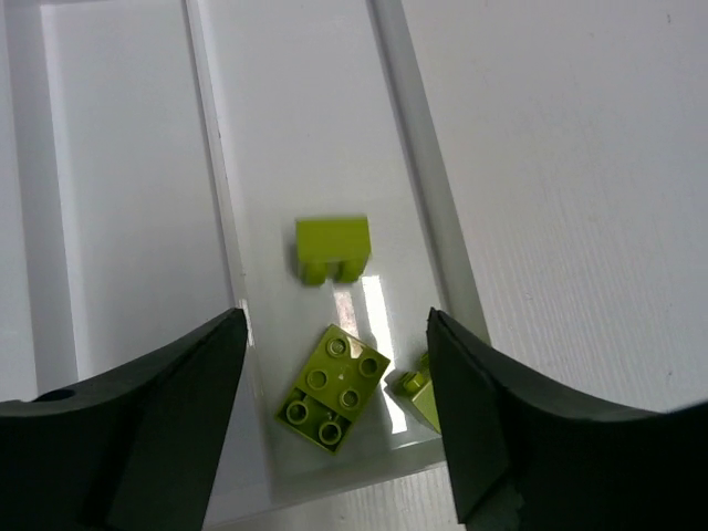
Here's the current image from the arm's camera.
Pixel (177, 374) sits 9.4cm from the camera.
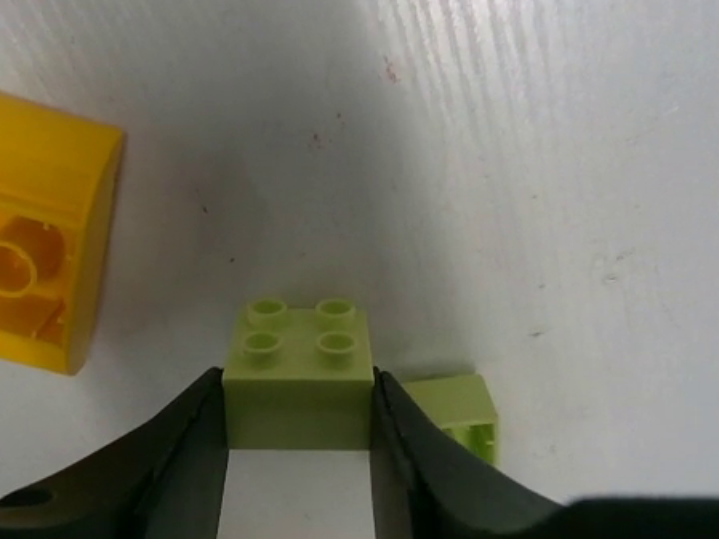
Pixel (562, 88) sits 14.2cm from the camera.
